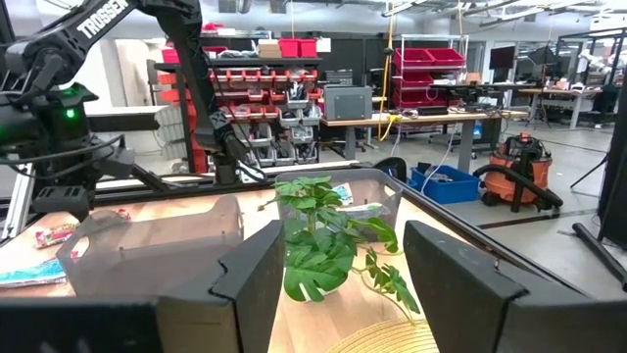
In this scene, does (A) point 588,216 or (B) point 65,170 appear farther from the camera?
(A) point 588,216

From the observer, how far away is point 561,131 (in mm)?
5185

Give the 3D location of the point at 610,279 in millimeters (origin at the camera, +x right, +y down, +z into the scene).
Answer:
(1580, 538, 1677)

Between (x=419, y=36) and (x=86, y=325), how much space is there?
529.1 cm

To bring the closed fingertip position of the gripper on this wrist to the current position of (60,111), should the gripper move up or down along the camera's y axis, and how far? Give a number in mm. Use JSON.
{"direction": "up", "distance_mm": 111}

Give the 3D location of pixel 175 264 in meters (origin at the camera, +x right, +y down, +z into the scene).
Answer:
(-0.156, 0.096, 0.355)

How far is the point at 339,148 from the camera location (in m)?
3.534

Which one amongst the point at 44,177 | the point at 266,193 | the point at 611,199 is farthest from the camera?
the point at 611,199

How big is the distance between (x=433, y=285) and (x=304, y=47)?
97.53 inches

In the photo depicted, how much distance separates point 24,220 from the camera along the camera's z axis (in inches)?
22.72

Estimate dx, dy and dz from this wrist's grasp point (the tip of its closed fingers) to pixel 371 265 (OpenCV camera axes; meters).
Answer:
(0.050, 0.074, 0.230)

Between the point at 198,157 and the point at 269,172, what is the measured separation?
5.763 feet

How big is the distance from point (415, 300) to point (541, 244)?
2.184 metres

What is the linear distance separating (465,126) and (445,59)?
1753mm

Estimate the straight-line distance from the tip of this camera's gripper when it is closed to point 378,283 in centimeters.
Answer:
24.8

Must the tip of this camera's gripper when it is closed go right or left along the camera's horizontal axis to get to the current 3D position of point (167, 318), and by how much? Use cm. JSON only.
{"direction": "left", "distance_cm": 2.8}

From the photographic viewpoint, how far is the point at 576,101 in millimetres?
4938

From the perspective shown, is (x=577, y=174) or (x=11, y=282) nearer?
(x=11, y=282)

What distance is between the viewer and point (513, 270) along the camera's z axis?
6.9 cm

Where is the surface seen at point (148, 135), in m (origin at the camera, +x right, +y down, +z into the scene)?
(-1.901, -0.494, 3.603)

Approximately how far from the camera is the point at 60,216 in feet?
2.035

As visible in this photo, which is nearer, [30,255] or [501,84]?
[30,255]

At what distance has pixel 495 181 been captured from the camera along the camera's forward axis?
100.13 inches

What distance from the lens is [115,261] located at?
33.4 cm

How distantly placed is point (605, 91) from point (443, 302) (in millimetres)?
6749

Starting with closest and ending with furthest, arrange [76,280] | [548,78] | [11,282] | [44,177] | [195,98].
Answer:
[76,280]
[11,282]
[44,177]
[195,98]
[548,78]

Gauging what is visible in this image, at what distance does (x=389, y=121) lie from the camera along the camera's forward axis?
232.7 centimetres
